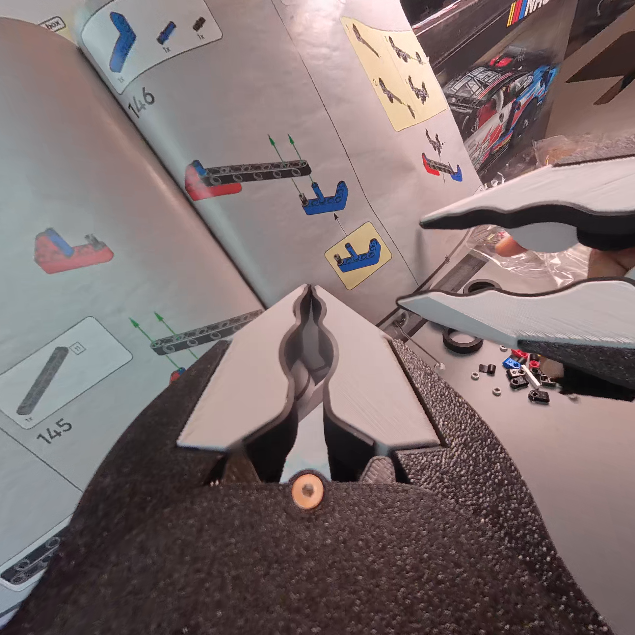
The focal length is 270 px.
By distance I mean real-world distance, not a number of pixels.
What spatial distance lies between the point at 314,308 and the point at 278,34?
0.132 m

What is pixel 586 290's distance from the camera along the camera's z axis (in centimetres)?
10.4

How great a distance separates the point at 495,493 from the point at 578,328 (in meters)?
0.084

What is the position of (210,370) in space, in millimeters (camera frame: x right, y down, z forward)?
(-33, 16, 84)

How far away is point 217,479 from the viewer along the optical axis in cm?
5.8

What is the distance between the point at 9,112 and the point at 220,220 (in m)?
0.076

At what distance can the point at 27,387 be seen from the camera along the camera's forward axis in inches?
4.47

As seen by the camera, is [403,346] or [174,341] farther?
[174,341]

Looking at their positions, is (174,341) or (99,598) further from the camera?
(174,341)

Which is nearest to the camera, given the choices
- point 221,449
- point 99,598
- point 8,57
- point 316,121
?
point 99,598

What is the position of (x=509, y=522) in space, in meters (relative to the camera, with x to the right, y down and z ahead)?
(0.036, 0.039, 0.051)

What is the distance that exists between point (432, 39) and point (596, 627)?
41.4 centimetres

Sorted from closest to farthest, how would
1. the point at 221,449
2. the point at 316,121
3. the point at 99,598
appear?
the point at 99,598, the point at 221,449, the point at 316,121

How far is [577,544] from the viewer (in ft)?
0.645

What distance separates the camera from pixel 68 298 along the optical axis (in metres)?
0.111

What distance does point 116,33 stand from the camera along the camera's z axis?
0.338 ft

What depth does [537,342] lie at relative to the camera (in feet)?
0.360

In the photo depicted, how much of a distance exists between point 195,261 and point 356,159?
0.345 ft

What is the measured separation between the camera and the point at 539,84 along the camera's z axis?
35.8 centimetres

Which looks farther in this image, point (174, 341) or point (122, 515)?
point (174, 341)

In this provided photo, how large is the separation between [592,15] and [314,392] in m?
4.535

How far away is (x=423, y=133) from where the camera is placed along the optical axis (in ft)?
0.604

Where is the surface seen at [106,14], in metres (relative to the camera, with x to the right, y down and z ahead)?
(-0.079, -0.113, 0.101)
